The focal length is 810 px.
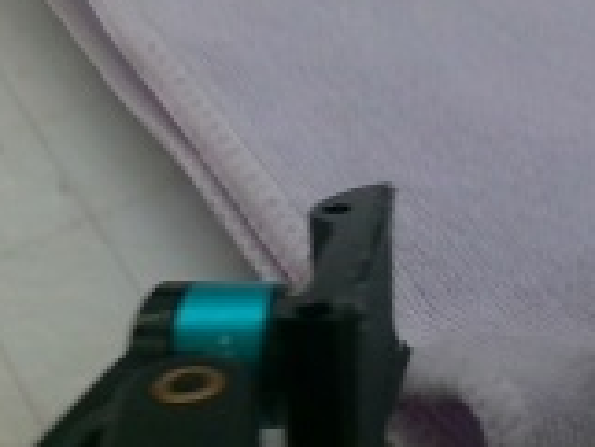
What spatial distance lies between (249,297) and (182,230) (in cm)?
5.8

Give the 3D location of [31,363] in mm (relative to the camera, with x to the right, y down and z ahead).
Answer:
(-37, 20, 124)

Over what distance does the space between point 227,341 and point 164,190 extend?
0.067m

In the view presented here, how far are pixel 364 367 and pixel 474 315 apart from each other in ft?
0.139

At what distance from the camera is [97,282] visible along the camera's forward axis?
0.132 meters

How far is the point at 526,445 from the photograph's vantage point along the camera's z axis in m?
0.085

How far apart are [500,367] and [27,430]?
66 mm

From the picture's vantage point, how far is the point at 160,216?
140mm

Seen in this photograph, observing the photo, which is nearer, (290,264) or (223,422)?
(223,422)

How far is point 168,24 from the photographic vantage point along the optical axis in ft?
0.511

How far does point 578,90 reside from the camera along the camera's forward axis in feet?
0.526

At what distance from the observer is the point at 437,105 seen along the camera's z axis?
0.152 metres

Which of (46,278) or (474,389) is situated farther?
(46,278)

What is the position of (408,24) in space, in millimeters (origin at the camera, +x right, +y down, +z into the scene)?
(23, -42, 167)

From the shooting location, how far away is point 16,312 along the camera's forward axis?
12.9 centimetres

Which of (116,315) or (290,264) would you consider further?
(116,315)

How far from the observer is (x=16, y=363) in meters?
0.123

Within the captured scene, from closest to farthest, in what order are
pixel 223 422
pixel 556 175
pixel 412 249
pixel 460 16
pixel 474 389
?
pixel 223 422 → pixel 474 389 → pixel 412 249 → pixel 556 175 → pixel 460 16

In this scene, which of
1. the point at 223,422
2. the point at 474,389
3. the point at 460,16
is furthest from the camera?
the point at 460,16

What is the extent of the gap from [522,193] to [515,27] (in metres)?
0.051

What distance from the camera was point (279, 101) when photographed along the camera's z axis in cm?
14.7

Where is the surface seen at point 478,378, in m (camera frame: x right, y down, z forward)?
(0.020, 0.018, 0.089)
